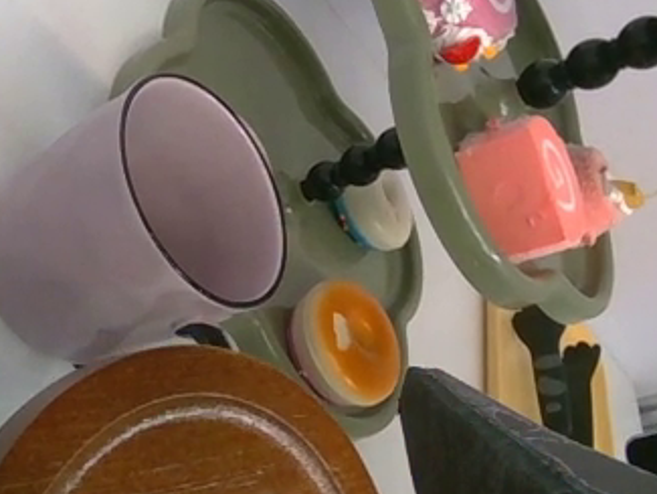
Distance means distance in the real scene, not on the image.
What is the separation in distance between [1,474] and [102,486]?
0.022 meters

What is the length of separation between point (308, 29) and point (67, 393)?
52.5cm

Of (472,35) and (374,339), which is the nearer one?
(472,35)

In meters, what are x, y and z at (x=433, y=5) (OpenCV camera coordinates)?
(0.041, -0.102, 0.386)

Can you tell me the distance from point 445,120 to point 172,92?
132mm

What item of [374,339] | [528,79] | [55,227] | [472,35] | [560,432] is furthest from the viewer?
[560,432]

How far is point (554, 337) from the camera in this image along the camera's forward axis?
756 mm

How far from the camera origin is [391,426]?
535 mm

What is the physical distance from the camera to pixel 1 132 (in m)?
0.344

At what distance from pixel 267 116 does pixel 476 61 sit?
152 mm

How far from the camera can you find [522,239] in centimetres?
38.9

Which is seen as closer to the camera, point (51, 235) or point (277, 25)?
point (51, 235)

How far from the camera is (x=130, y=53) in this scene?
0.444 metres

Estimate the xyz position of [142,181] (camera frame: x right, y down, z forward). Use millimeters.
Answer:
(-74, -26, 340)

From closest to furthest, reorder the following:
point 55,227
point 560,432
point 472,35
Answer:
point 55,227 < point 472,35 < point 560,432

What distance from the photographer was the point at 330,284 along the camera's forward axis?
1.546ft

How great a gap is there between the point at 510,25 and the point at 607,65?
0.054m

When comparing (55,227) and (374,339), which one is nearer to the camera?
(55,227)

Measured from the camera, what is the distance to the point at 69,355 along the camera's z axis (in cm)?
31.5

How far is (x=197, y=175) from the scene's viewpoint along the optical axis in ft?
1.116

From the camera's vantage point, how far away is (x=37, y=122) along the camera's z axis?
1.195ft

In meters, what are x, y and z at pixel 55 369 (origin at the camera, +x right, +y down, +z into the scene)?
(-0.105, 0.047, 0.321)

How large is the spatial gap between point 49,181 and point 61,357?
0.232 feet
